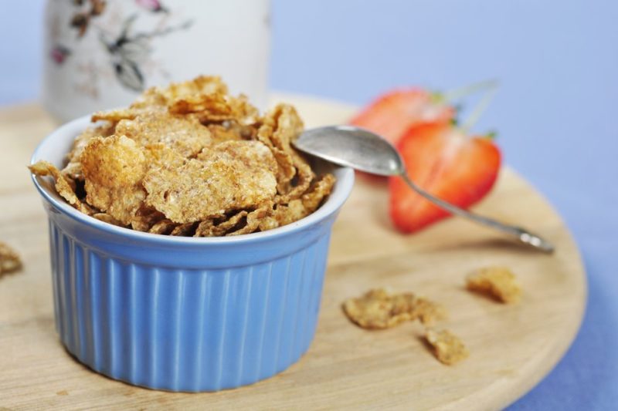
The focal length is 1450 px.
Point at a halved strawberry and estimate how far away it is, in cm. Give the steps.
Pixel: (441, 173)
Edges: (390, 214), (488, 136)
Size in the image = sqrt((488 - 390)**2 + (214 - 136)**2) = 125 px
Actual size ~ 4.5 cm
Distance from the camera = focal length * actual size / size in the image = 1450 * 4.5 / 125 = 52.2 cm
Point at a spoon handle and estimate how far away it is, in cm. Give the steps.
Pixel: (484, 220)
Edges: (401, 176), (552, 249)
Size in the image = sqrt((552 - 401)**2 + (249 - 176)**2) = 168 px
Actual size ~ 5.7 cm
Distance from the camera = focal length * actual size / size in the image = 1450 * 5.7 / 168 = 49.2 cm
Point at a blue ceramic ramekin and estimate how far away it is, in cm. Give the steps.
Pixel: (185, 293)
Edges: (52, 274), (317, 309)
Size in the image = sqrt((317 - 52)**2 + (309 - 274)**2) = 267 px
Actual size ~ 7.2 cm
Distance from the camera = focal length * actual size / size in the image = 1450 * 7.2 / 267 = 39.1 cm
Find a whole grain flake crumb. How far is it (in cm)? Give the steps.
Pixel: (390, 309)
Edges: (343, 309), (444, 310)
Size in the image = sqrt((444 - 343)**2 + (310 - 309)**2) = 101 px
Actual size ~ 3.1 cm
Distance from the camera = focal length * actual size / size in the image = 1450 * 3.1 / 101 = 44.5 cm
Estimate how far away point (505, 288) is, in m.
0.458
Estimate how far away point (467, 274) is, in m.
0.474
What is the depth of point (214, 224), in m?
0.387
